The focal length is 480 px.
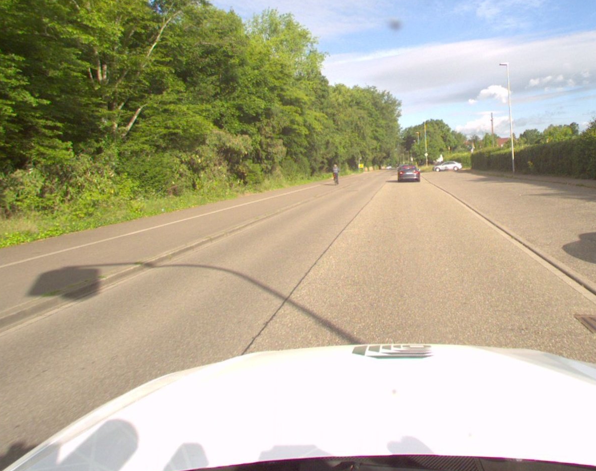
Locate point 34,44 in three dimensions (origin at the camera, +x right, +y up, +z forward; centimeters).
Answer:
(-723, 535, 1446)

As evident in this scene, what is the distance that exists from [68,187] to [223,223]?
5983mm

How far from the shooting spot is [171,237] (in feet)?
39.2

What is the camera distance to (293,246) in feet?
31.3

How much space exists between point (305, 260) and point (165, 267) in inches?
101

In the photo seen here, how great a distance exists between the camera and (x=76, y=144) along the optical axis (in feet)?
62.0

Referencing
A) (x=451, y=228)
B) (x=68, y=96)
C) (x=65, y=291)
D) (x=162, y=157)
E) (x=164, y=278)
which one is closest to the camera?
(x=65, y=291)

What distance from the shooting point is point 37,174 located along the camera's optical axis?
15741mm

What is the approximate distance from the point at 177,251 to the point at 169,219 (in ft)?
22.2

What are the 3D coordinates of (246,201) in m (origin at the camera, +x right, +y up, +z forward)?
(-2.32, 1.73, 24.36)

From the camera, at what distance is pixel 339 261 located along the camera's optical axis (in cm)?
754

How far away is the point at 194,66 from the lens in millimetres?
29719

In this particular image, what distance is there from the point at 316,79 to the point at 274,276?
5480 cm

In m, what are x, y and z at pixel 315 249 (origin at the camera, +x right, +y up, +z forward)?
(0.37, -0.23, 8.81)

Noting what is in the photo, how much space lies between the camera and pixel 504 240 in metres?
8.86

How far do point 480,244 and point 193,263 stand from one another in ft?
16.6

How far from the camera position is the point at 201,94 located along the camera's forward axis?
29364 mm

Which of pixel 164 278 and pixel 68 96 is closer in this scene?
pixel 164 278

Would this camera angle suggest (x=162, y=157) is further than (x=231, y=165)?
No

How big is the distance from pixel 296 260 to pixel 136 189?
14.0 meters

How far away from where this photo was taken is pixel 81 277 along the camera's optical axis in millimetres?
7940

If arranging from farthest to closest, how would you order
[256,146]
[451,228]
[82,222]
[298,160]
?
[298,160] > [256,146] > [82,222] > [451,228]

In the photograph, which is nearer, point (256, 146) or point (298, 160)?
point (256, 146)
